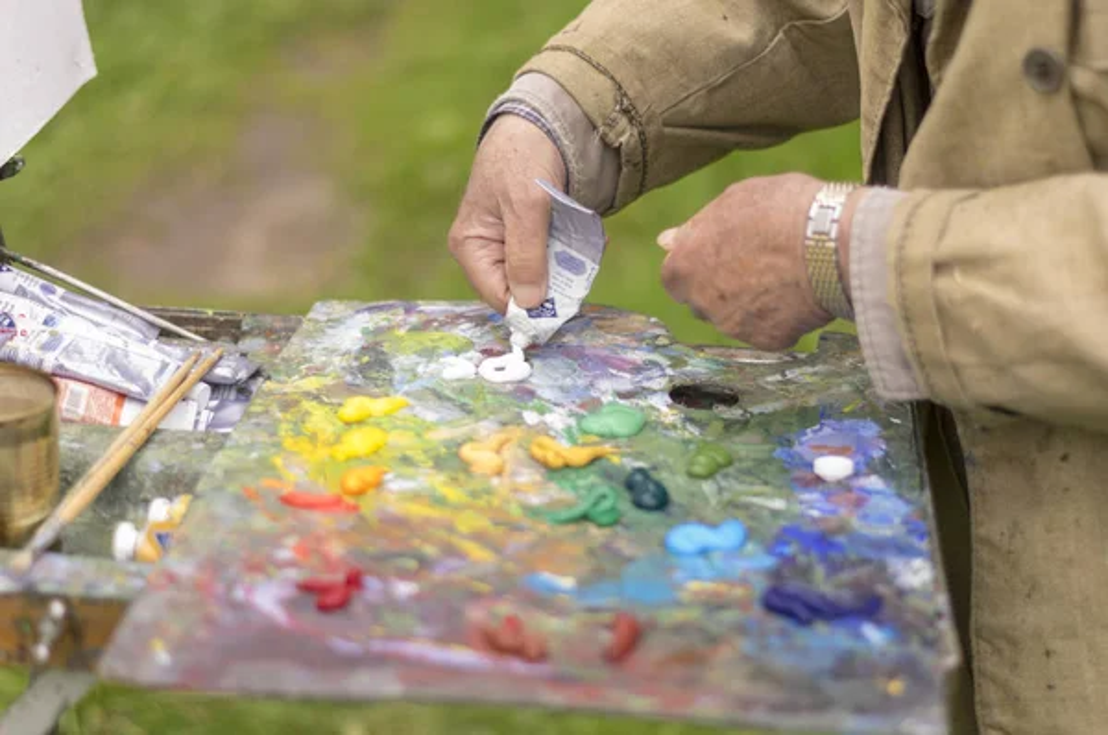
Tip to tip, the wristwatch measures about 0.06 meters.
From the viewpoint of this photo, the paint tube at (562, 270) is 1.16 meters away.
